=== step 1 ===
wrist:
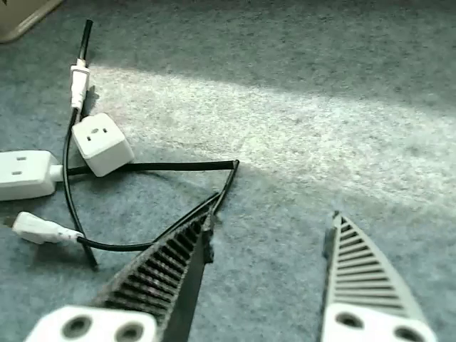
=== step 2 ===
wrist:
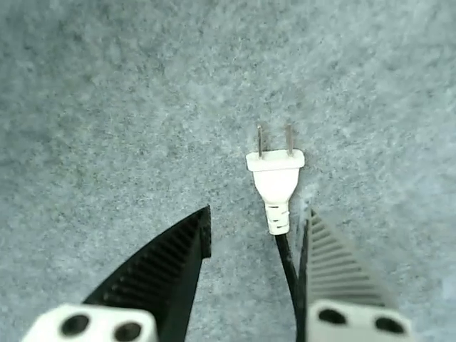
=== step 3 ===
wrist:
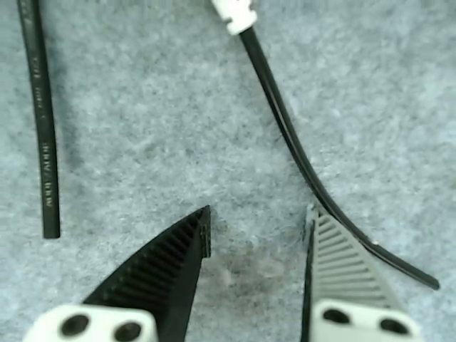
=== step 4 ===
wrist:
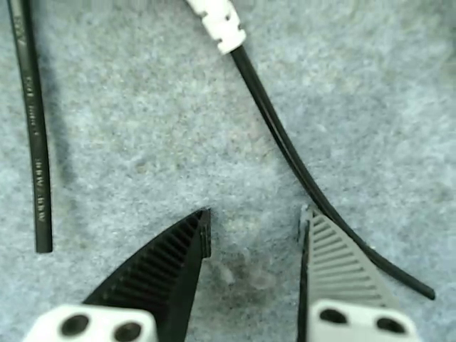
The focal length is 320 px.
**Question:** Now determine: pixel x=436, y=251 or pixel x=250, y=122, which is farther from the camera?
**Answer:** pixel x=436, y=251

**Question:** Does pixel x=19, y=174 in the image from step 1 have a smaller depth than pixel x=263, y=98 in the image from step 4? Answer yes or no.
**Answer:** no

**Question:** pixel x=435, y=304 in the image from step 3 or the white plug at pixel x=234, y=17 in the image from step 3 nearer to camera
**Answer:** white plug at pixel x=234, y=17 in the image from step 3

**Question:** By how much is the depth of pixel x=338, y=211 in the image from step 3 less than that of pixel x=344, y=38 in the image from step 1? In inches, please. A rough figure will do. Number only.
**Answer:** 6

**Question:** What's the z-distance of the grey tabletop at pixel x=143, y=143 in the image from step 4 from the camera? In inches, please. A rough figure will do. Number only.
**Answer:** 4

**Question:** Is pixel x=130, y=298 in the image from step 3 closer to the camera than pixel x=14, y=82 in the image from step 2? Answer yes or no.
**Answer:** yes

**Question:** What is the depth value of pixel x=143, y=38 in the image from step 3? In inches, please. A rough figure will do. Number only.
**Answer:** 4

